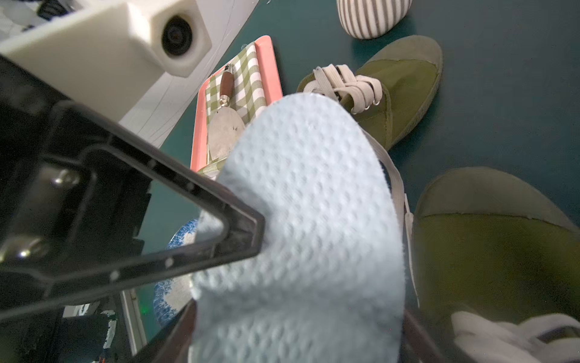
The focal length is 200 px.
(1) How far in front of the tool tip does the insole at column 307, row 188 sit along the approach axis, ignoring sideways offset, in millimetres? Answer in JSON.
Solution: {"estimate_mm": 6}
